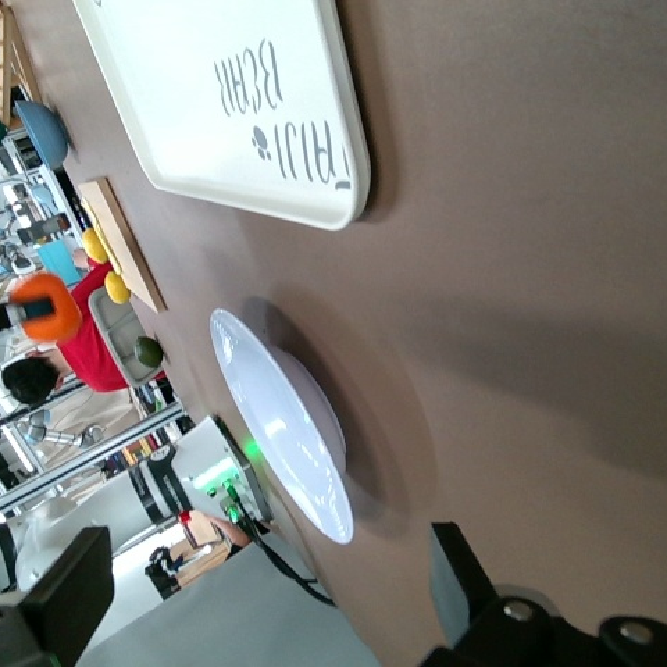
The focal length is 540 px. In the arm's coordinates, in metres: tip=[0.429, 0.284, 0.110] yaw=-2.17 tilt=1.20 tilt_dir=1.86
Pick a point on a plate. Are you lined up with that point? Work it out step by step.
Plate: pixel (311, 464)
Where the gripper would land if lowered vertically: (530, 367)
Error right in the image ≈ -0.117 m
Error up in the image ≈ -0.292 m
Image right, in the arm's axes = (cos(yaw), sin(yaw)) = (cos(-2.17), sin(-2.17)) = (-0.564, -0.826)
Image up, in the arm's axes = (-sin(yaw), cos(yaw)) = (0.826, -0.564)
Move = error right * image right + error up * image up = -0.117 * (-0.564, -0.826) + (-0.292) * (0.826, -0.564) = (-0.175, 0.261) m
Goal = tip + move = (0.429, 0.284) + (-0.175, 0.261) = (0.254, 0.545) m
Distance to move = sqrt((-0.175)^2 + 0.261^2) = 0.314 m
Lined up (within 0.02 m)? 0.314 >= 0.02, so no
